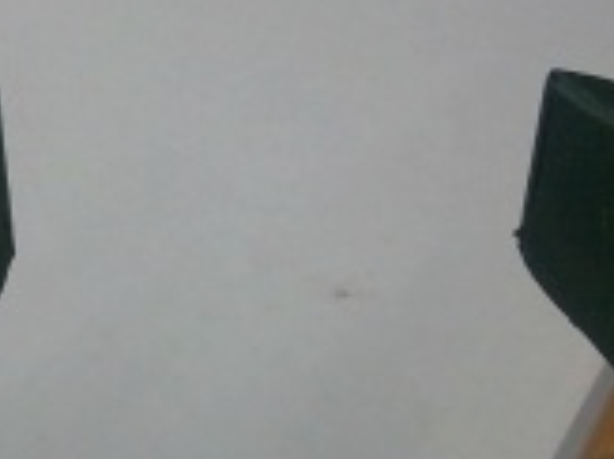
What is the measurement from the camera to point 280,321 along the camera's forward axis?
21.7 centimetres

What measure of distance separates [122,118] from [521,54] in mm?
157

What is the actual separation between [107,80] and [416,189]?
0.393ft

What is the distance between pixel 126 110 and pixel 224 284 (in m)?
0.089

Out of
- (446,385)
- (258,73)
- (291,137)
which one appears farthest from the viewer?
(258,73)

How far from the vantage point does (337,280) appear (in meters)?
0.230

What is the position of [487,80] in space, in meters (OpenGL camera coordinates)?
(0.066, 0.055, -0.307)

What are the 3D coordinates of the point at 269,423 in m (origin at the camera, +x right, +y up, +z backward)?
(-0.009, -0.045, -0.195)

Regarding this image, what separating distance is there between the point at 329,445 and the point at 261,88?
14.6 cm

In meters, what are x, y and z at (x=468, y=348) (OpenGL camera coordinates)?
(0.040, -0.030, -0.216)

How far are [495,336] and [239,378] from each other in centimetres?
6.7

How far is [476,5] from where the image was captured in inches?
13.83

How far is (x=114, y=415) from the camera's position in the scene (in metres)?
0.192

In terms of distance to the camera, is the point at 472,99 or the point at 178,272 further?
the point at 472,99

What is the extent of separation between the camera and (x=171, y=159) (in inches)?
10.34

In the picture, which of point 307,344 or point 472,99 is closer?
point 307,344

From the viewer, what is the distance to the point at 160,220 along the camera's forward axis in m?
0.242

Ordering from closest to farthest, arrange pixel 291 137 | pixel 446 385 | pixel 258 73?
pixel 446 385 → pixel 291 137 → pixel 258 73

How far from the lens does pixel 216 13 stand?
13.17 inches

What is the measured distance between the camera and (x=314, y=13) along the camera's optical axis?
0.339m

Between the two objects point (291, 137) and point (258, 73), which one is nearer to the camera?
point (291, 137)

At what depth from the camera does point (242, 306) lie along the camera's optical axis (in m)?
0.220

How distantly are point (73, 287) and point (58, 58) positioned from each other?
0.396 ft
